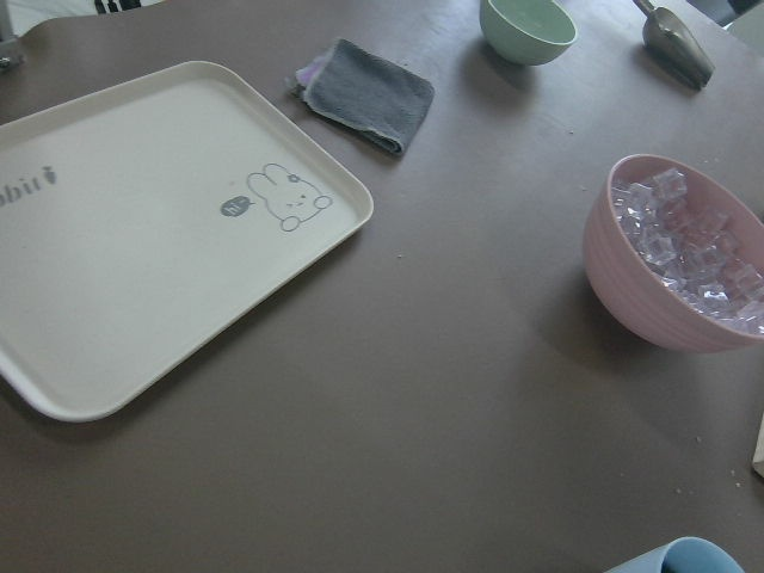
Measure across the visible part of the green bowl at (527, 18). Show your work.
True span ≈ 11.0 cm
Edges: (484, 32), (577, 32)
Apparent span = 577 − 484 = 93 px
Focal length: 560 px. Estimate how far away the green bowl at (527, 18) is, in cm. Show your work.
Depth = focal length × true span ÷ apparent span = 560 × 11.0 ÷ 93 = 66.2 cm
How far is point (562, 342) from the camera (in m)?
0.450
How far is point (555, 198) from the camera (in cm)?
53.0
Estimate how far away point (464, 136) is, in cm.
54.0
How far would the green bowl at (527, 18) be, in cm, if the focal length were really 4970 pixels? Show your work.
Depth = focal length × true span ÷ apparent span = 4970 × 11.0 ÷ 93 = 587.8 cm
